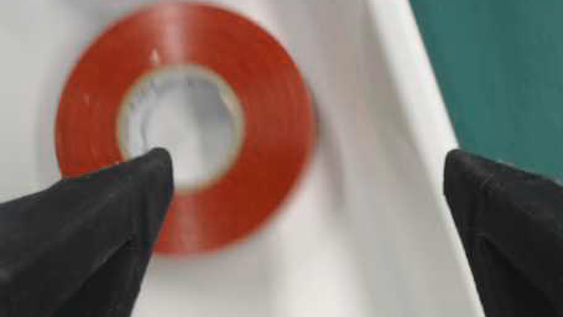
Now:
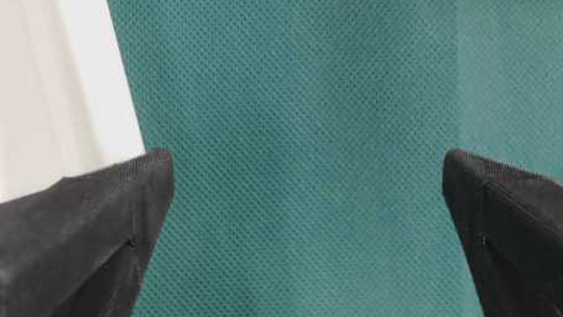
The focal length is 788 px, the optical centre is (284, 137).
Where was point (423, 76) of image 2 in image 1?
out of view
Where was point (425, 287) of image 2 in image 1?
out of view
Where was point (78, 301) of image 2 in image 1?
on the gripper
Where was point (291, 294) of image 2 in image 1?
out of view
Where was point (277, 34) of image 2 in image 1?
out of view
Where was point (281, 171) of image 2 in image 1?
out of view
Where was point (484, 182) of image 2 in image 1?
on the gripper
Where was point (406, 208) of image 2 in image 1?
out of view
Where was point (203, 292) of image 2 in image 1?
out of view
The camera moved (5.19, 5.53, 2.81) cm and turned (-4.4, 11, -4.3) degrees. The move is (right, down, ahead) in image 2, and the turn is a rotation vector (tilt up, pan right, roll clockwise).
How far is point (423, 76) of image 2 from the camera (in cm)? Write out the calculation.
Match in image 1: out of view, so can't triangulate
Depth by eye ~ 21.0 cm
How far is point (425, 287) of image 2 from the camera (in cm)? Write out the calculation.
Match in image 1: out of view, so can't triangulate
Depth by eye ~ 20.8 cm
